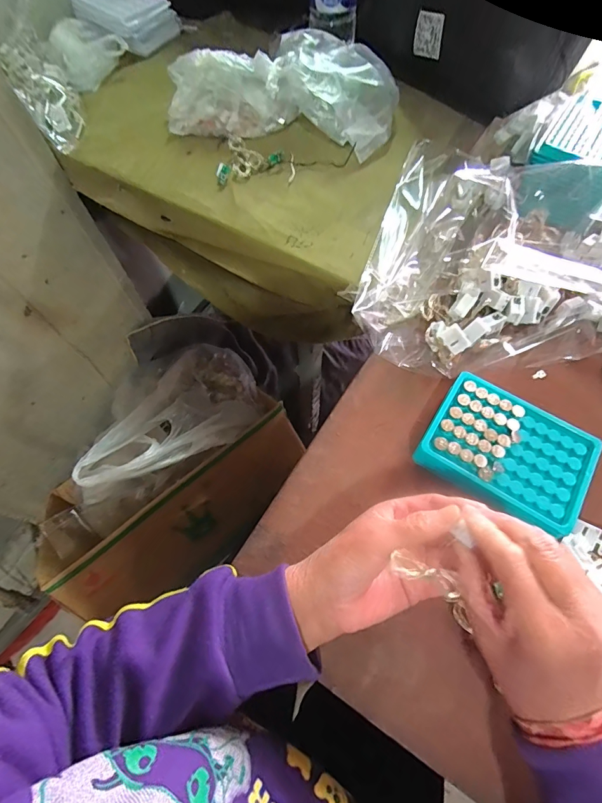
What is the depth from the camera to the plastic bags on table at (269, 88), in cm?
49.7
